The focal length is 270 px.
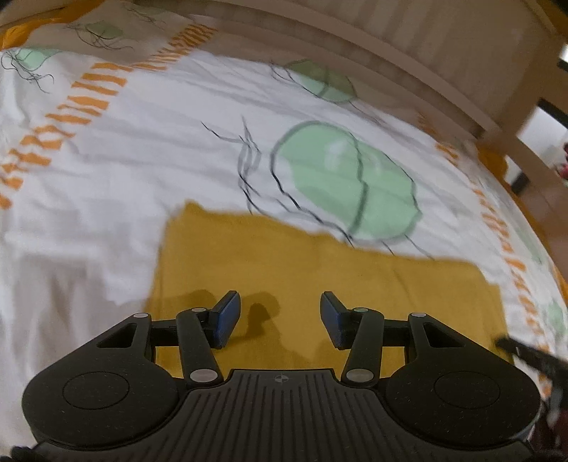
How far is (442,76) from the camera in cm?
80.8

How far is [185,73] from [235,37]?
39.1cm

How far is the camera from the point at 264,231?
23.5 centimetres

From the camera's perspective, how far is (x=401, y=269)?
10.49 inches

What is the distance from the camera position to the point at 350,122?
1.594ft

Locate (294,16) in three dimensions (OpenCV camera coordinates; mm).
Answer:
(50, -791, 704)

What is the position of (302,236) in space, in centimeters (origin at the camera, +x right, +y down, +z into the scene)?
(2.1, 0.0, 24.8)

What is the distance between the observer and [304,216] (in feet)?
0.93

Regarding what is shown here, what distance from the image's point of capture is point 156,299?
0.16 m

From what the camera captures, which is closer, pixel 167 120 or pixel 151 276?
pixel 151 276

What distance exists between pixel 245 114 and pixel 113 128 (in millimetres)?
189

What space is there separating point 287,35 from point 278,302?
0.99 m

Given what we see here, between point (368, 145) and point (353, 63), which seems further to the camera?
point (353, 63)

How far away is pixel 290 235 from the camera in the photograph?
9.57 inches

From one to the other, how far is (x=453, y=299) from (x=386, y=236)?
0.12 m

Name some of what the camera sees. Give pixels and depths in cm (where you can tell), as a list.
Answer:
- mustard-yellow knit garment (320, 270): 22.9 cm
- wooden post (515, 117)

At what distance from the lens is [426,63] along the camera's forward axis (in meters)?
0.78
